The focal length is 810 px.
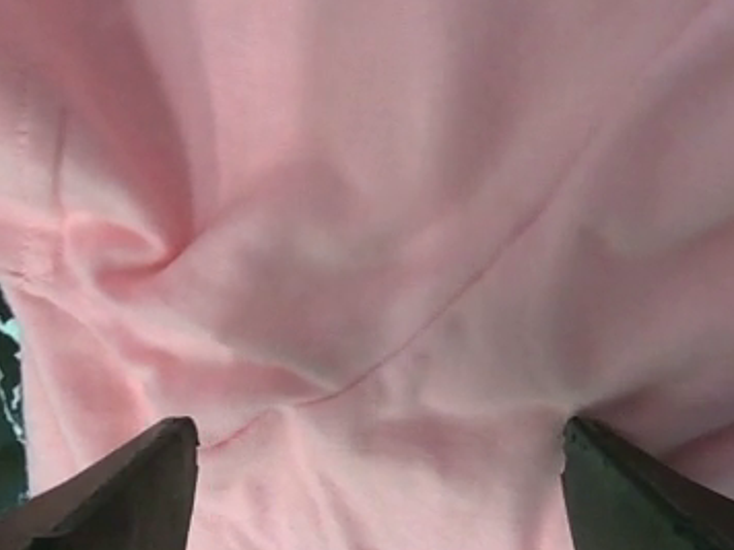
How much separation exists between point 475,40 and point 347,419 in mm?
76

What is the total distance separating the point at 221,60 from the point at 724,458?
0.110m

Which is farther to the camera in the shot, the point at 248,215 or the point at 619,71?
the point at 248,215

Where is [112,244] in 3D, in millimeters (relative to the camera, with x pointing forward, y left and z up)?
(161, 50, 6)

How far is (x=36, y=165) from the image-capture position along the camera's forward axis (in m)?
0.151

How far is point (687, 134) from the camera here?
0.113 meters

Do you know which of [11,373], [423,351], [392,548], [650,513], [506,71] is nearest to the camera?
[650,513]

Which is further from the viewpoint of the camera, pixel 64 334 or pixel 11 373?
pixel 11 373

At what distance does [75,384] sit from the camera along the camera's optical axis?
0.191 m

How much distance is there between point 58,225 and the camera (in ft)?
0.537

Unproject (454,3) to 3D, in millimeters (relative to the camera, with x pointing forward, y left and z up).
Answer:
(121, -13, 40)

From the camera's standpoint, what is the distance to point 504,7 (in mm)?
119

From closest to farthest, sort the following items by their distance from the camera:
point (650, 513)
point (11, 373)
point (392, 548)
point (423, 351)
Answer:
point (650, 513), point (423, 351), point (392, 548), point (11, 373)

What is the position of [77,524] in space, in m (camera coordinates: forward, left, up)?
(0.093, 0.034, -0.029)

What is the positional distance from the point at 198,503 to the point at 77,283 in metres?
0.060

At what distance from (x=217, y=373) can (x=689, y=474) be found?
9.2cm

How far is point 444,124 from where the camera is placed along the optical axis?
0.418ft

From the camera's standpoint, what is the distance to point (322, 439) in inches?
6.46

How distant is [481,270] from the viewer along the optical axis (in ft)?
0.441

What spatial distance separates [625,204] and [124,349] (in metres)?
0.111

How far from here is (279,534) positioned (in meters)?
0.186

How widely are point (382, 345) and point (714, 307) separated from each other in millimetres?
57

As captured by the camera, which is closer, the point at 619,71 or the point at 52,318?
the point at 619,71
